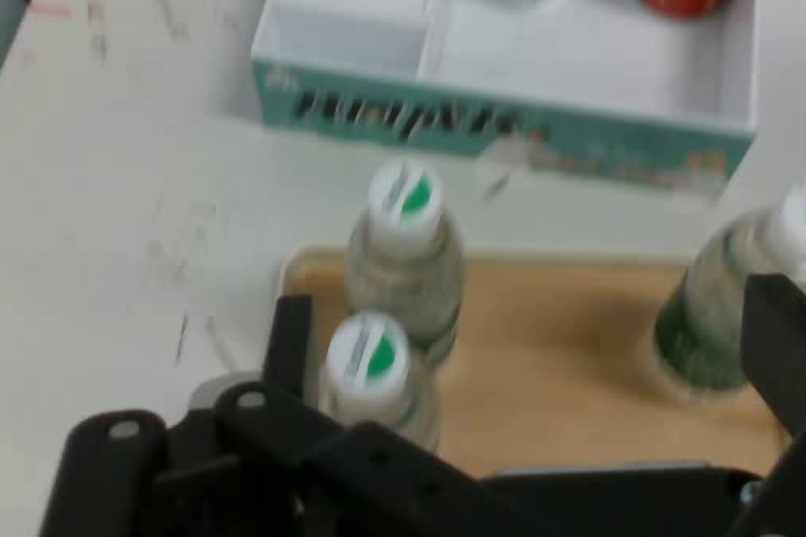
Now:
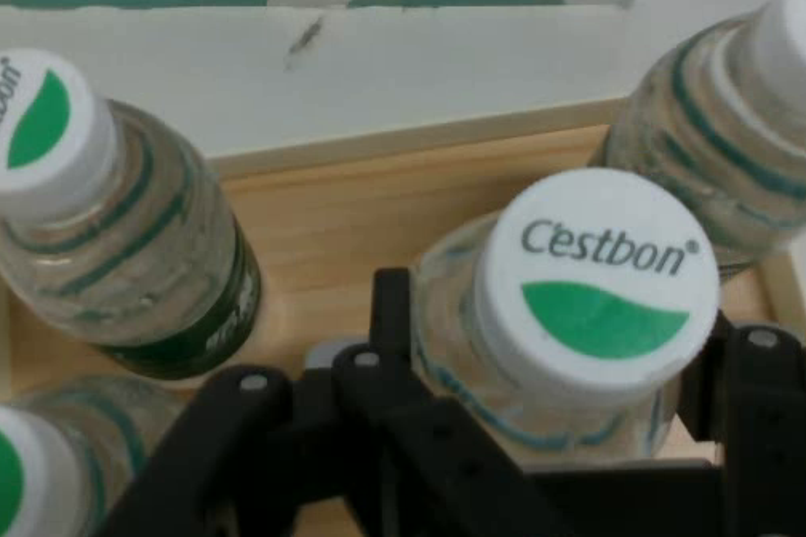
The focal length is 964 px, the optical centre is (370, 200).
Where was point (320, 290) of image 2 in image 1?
[487, 343]
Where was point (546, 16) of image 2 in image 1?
[660, 197]
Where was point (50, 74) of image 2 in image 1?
[422, 178]
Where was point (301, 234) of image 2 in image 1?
[479, 306]
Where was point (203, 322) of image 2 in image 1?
[438, 330]
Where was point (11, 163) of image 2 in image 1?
[401, 215]
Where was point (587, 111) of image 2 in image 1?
[679, 261]
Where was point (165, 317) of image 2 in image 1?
[426, 318]
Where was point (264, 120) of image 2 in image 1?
[464, 231]
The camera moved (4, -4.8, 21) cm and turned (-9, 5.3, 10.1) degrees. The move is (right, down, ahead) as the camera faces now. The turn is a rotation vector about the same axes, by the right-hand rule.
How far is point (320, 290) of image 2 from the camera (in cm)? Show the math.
In image 1: (487, 343)
Lens distortion: small
Without the rotation = (487, 343) rotated by (9, -5.3, -10.1) degrees = (406, 176)
Disparity in y = 176 − 290 = -114 px
Pixels from centre = 176 − 200 = -24 px
Depth = (focal length × move down − pixels from centre × move ahead) / disparity = (964 × (-4.8) − (-24) × 21) / (-114) = (-4627.2 − (-504)) / (-114) = -4123.2 / (-114) = 36.2 cm
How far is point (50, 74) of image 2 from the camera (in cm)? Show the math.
In image 1: (422, 178)
Lens distortion: small
Without the rotation = (422, 178) rotated by (9, -5.3, -10.1) degrees = (315, 24)
Disparity in x = 315 − 50 = 265 px
Pixels from centre = 315 − 370 = -55 px
Depth = (focal length × move right − pixels from centre × move ahead) / disparity = (964 × 4 − (-55) × 21) / 265 = (3856 − (-1155)) / 265 = 5011 / 265 = 18.9 cm
